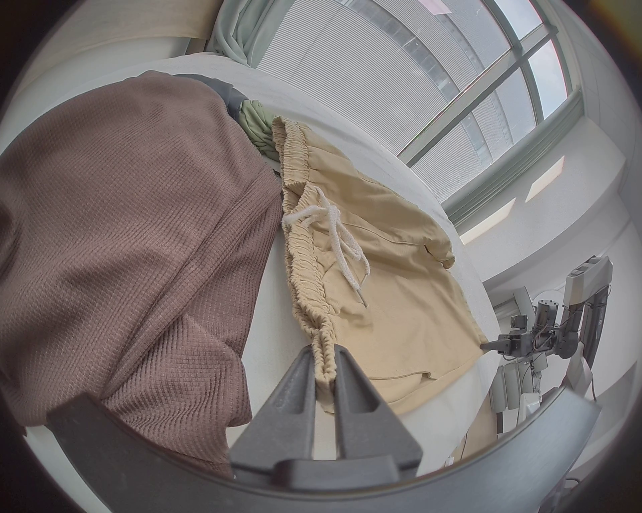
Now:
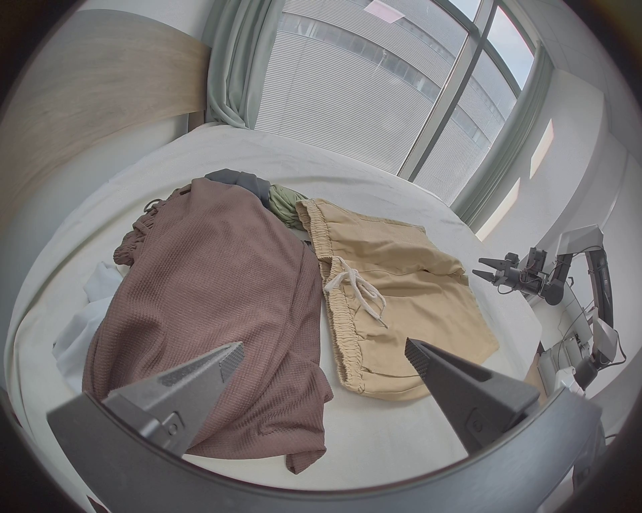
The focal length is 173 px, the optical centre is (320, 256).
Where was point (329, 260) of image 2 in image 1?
[301, 187]
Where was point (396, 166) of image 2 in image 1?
[398, 147]
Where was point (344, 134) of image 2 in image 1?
[352, 98]
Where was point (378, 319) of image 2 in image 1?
[357, 291]
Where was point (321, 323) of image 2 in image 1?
[265, 276]
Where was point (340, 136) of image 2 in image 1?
[348, 99]
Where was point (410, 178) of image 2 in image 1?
[409, 164]
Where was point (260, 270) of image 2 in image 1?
[179, 170]
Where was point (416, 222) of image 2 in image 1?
[410, 200]
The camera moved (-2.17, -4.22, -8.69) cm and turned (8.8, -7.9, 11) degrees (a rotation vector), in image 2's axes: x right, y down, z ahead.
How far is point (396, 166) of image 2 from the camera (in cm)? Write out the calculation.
In image 1: (398, 147)
Lens distortion: too large to triangulate
Estimated depth ≈ 137.9 cm
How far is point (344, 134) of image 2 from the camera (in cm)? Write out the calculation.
In image 1: (352, 98)
Lens distortion: too large to triangulate
Estimated depth ≈ 112.4 cm
